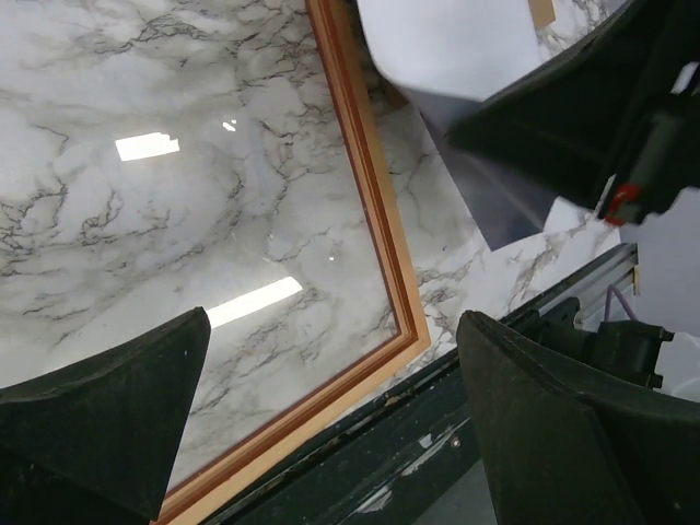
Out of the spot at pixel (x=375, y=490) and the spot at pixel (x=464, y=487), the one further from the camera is the spot at pixel (x=464, y=487).
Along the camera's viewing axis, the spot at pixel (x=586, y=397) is 7.5 cm out.
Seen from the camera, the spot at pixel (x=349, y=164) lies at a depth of 34.9 cm.
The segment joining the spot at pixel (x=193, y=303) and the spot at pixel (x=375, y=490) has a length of 24.9 cm.
